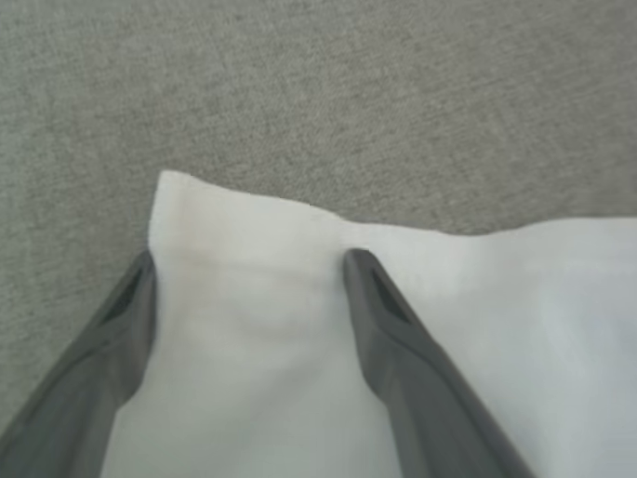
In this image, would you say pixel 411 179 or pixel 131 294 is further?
pixel 411 179

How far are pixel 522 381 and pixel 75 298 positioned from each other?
0.094 m

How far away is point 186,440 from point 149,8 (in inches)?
3.92

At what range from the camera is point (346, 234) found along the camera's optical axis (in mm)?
102

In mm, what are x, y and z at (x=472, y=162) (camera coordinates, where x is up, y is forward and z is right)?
(18, 109, 35)

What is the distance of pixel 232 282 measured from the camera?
9.6 centimetres

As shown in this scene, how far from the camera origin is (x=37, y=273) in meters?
0.084

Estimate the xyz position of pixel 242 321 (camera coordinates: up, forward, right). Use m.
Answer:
(-0.017, 0.094, -0.016)

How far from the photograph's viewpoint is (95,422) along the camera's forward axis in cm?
6.7

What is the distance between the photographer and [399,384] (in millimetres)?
80

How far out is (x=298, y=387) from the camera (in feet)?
0.304

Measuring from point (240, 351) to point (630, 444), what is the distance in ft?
0.270

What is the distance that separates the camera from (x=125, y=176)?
9.5cm

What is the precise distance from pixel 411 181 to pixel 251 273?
0.138ft

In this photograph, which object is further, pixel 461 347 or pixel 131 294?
pixel 461 347

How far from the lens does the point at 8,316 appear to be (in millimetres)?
81

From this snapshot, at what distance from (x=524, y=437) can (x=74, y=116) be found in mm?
118

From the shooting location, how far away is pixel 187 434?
8.9 centimetres

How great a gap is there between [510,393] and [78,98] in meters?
0.115

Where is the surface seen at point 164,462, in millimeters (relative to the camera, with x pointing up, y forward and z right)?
(-44, 87, -30)

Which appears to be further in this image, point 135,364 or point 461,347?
point 461,347
